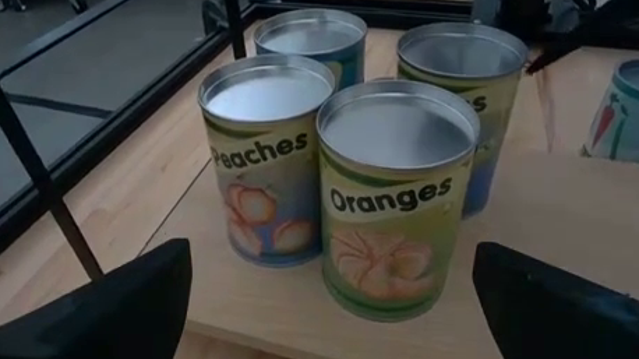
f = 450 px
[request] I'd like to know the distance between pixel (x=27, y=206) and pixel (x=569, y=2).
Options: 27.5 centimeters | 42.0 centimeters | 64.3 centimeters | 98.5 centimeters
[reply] 64.3 centimeters
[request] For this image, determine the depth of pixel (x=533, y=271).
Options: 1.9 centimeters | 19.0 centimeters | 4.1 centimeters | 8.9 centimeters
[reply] 8.9 centimeters
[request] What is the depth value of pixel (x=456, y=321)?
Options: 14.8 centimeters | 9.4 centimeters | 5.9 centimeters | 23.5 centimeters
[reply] 23.5 centimeters
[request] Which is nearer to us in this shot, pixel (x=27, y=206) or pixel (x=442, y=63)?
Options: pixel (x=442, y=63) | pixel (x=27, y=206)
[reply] pixel (x=442, y=63)
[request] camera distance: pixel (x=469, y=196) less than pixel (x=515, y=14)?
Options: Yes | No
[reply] Yes
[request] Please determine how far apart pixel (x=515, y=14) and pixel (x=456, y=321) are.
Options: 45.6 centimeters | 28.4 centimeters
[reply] 45.6 centimeters
